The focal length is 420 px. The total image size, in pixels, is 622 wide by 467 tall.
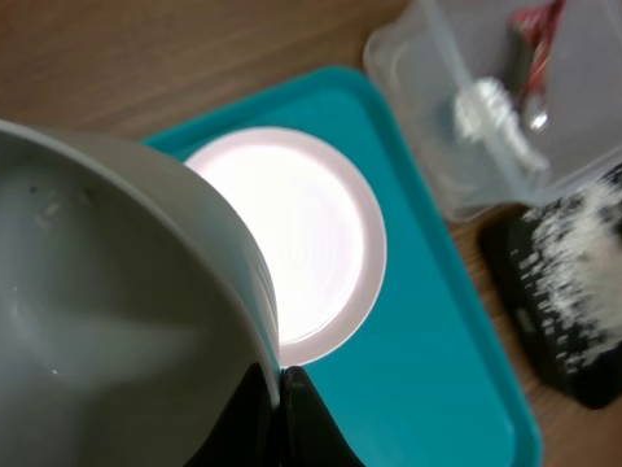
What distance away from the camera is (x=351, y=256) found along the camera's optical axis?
0.355 metres

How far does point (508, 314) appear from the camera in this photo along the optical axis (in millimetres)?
411

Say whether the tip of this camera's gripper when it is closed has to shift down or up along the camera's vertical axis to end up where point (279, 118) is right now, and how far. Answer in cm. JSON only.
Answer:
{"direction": "up", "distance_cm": 13.1}

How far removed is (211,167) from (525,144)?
0.282 meters

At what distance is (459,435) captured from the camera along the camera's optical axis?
1.265 feet

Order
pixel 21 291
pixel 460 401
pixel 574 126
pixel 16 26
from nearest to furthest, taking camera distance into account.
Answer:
pixel 21 291 < pixel 16 26 < pixel 460 401 < pixel 574 126

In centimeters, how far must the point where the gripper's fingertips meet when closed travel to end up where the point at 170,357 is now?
4.3

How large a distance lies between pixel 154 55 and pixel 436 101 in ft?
0.809

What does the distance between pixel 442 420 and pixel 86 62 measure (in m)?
0.424

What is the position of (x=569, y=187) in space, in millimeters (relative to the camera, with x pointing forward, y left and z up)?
(312, -182, 33)

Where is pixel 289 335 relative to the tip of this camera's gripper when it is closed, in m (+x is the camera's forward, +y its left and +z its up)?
(0.242, 0.009, -0.047)

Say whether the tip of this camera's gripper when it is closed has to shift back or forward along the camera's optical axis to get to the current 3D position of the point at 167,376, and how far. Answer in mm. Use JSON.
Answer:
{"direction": "forward", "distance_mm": 27}

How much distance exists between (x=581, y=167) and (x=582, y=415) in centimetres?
25.7

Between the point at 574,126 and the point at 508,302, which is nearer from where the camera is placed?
the point at 508,302

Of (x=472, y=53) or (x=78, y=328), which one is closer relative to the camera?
(x=78, y=328)

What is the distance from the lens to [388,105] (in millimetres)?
372

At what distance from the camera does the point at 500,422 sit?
1.310 ft

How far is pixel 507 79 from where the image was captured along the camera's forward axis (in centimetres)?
42.1

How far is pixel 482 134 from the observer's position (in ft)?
0.976

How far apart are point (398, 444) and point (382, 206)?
0.206 meters

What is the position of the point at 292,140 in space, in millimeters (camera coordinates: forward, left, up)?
(343, 16, 75)

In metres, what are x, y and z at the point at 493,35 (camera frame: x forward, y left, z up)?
(0.425, -0.177, 0.193)

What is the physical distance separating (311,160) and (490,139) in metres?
0.133

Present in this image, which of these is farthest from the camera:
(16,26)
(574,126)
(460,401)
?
(574,126)

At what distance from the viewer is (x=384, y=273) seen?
0.375 m

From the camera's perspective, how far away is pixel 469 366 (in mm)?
394

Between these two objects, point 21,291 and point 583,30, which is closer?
point 21,291
